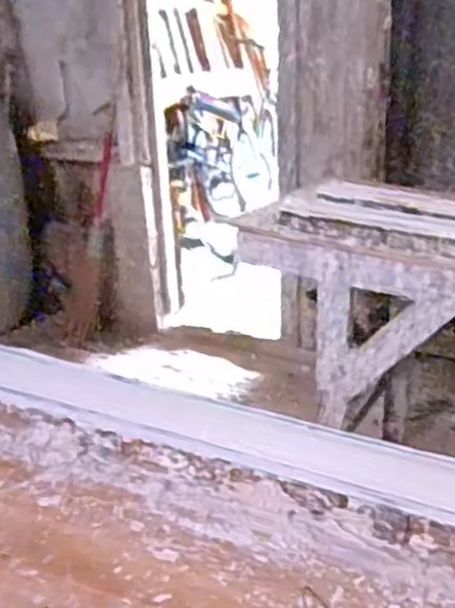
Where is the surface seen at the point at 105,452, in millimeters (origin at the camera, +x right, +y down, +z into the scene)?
(-136, 166, 829)

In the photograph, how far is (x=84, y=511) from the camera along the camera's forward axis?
0.746 metres

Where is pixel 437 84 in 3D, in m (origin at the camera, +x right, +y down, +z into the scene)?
(0.709, -0.718, 2.630)

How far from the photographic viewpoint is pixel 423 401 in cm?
256.4

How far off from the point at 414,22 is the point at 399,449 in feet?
7.124

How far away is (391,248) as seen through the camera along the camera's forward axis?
1563 mm

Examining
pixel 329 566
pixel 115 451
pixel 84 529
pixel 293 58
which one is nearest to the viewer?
pixel 329 566

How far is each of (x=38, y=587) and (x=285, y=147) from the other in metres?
2.198

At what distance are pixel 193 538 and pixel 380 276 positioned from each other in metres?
0.971

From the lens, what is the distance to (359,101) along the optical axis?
2360 mm

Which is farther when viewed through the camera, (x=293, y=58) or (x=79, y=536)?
(x=293, y=58)

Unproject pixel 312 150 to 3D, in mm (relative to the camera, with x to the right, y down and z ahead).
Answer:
(291, -499, 2633)

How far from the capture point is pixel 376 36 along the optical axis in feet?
7.457

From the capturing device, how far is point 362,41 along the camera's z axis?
234.1 cm

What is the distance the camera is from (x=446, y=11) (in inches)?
100.35

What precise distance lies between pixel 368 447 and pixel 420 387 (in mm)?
1909

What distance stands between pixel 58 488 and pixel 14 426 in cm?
13.7

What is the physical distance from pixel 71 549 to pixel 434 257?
3.467 feet

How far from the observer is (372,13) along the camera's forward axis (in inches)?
90.24

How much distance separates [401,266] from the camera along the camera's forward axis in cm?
153.7

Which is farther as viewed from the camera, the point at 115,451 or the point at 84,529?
the point at 115,451

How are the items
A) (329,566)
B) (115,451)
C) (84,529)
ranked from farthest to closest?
(115,451), (84,529), (329,566)

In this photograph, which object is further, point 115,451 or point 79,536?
point 115,451
